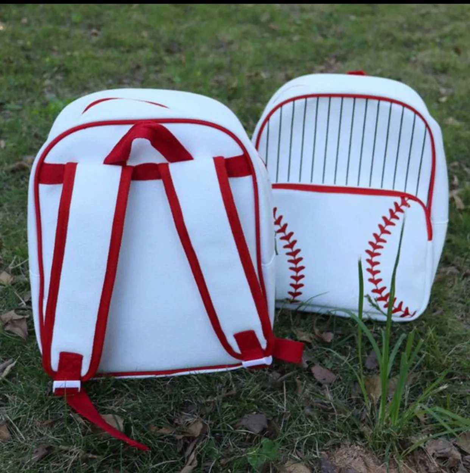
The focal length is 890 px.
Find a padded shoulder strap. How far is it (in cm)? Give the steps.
Position in the image: (85, 281)
Endpoints: (75, 408), (94, 165)
Size in pixels = sqrt((94 - 75)**2 + (408 - 165)**2) = 244 px
True size ~ 27.1 cm
Distance from the camera = focal length * true size / size in pixels = 890 * 27.1 / 244 = 98.8 cm
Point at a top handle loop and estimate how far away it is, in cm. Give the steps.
Position in the image: (155, 140)
Endpoints: (111, 149), (180, 142)
Size in pixels = sqrt((180 - 111)**2 + (149 - 142)**2) = 69 px
True size ~ 7.5 cm
Distance from the camera = focal length * true size / size in pixels = 890 * 7.5 / 69 = 96.7 cm
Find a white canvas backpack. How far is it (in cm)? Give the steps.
Position in the image: (150, 242)
Endpoints: (144, 447), (147, 92)
Size in pixels = sqrt((147 - 144)**2 + (447 - 92)**2) = 355 px
True size ~ 40.1 cm
Distance from the camera = focal length * true size / size in pixels = 890 * 40.1 / 355 = 100.5 cm
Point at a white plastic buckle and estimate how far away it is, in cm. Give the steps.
Position in the image: (257, 362)
Endpoints: (242, 364), (272, 359)
Size in pixels = sqrt((272 - 242)**2 + (364 - 359)**2) = 30 px
True size ~ 3.7 cm
Distance from the camera = focal length * true size / size in pixels = 890 * 3.7 / 30 = 109.8 cm
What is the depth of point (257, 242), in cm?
104.1
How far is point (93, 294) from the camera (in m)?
0.99
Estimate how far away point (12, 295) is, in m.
1.20
